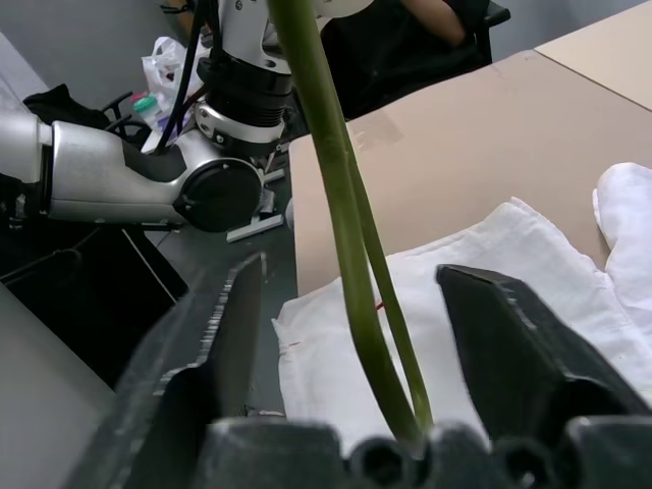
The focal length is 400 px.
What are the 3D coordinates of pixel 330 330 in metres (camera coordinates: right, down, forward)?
(0.006, 0.071, 0.325)

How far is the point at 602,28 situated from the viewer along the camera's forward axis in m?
0.54

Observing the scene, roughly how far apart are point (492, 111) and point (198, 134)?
359 millimetres

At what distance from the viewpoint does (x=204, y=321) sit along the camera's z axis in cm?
6.6

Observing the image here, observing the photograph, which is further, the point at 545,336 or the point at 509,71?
the point at 509,71

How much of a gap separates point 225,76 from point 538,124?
339mm

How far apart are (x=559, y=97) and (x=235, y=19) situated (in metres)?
0.39

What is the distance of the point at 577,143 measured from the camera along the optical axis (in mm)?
386

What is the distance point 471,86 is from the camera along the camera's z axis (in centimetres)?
55.9

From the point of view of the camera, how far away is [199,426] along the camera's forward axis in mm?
64

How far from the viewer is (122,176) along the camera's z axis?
0.936ft

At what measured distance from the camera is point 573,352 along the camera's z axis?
0.06 metres

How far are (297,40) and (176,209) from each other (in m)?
0.26

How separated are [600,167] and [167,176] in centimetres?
36.0

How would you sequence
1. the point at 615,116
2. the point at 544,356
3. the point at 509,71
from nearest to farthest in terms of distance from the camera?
1. the point at 544,356
2. the point at 615,116
3. the point at 509,71

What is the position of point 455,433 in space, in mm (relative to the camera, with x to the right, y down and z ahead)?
(19, 27, 57)

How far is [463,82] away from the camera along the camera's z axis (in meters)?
0.58

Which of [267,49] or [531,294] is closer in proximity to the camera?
[531,294]

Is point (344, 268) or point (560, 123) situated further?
point (560, 123)

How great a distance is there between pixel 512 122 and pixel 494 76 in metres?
0.13

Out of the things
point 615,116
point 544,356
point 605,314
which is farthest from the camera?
point 615,116

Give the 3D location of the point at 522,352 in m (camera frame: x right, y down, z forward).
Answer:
(0.033, 0.018, 0.067)

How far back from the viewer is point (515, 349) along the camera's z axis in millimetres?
68
